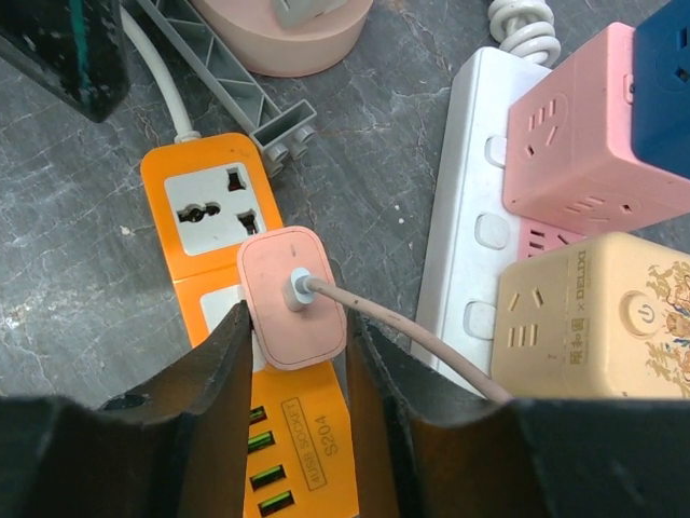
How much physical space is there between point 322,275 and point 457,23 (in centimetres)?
21.7

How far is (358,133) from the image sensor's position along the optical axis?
0.246 meters

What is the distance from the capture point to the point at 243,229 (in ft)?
0.603

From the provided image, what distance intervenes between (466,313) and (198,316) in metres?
0.111

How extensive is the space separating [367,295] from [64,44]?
0.533 feet

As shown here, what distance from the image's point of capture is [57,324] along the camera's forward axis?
0.183 m

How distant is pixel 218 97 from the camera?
213 mm

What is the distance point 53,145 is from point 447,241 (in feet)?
0.603

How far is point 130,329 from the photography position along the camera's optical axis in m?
0.191

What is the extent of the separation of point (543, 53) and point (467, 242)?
0.419 feet

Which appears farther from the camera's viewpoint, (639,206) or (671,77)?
(639,206)

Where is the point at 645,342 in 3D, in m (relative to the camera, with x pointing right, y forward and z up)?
(0.093, 0.152, -0.026)

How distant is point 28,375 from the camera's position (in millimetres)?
176

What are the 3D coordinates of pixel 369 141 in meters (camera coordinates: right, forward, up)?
(0.012, 0.247, 0.061)

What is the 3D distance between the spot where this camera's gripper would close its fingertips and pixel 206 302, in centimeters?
4.5

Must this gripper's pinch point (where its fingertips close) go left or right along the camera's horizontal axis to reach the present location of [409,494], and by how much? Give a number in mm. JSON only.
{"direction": "right", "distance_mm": 23}

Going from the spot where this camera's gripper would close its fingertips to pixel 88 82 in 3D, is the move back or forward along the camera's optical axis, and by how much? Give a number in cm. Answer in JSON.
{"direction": "back", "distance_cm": 5.0}

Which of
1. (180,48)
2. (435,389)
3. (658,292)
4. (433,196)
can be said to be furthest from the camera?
(433,196)

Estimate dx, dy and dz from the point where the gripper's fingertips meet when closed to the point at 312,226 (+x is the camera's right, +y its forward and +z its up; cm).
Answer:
(-0.2, 7.7, 3.3)

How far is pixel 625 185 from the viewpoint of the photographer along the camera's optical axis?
184mm

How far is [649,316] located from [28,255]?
0.232 meters

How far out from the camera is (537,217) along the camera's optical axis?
220mm

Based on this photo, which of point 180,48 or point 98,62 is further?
point 180,48

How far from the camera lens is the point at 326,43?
227 millimetres

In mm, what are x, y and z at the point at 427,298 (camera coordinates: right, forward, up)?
(37, 219, -18)

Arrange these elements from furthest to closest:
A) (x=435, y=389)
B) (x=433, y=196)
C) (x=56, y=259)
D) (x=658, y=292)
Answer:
(x=433, y=196), (x=56, y=259), (x=658, y=292), (x=435, y=389)

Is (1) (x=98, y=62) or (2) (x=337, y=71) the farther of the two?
(2) (x=337, y=71)
